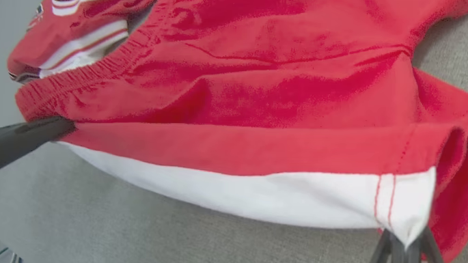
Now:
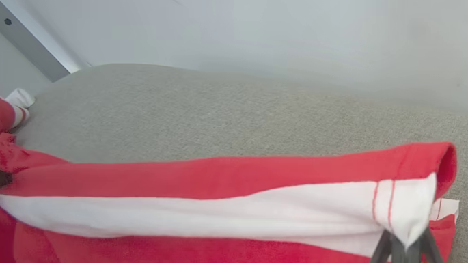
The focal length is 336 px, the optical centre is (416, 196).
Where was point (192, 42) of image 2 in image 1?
out of view
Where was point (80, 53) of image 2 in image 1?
out of view
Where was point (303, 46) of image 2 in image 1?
out of view
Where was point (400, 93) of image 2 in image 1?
out of view
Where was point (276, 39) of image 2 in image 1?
out of view
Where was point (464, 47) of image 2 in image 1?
out of view
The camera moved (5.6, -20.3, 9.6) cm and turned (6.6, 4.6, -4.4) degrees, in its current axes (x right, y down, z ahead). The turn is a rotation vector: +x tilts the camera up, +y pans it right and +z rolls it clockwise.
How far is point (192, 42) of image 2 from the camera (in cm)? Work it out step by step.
Same point in image 1: out of view, so can't triangulate
Depth ≈ 54.4 cm
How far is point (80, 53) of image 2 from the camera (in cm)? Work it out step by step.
Same point in image 1: out of view, so can't triangulate
Depth ≈ 72.4 cm
